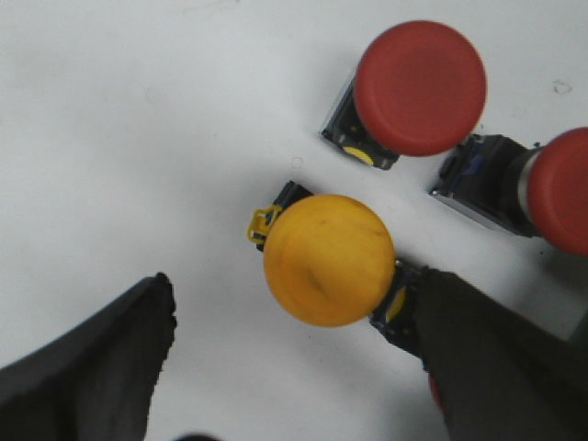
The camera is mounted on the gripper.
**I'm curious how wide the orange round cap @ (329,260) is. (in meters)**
0.038 meters

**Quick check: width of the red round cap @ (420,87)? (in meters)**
0.038 meters

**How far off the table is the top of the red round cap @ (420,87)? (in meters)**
0.075 meters

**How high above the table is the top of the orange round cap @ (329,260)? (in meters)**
0.076 meters

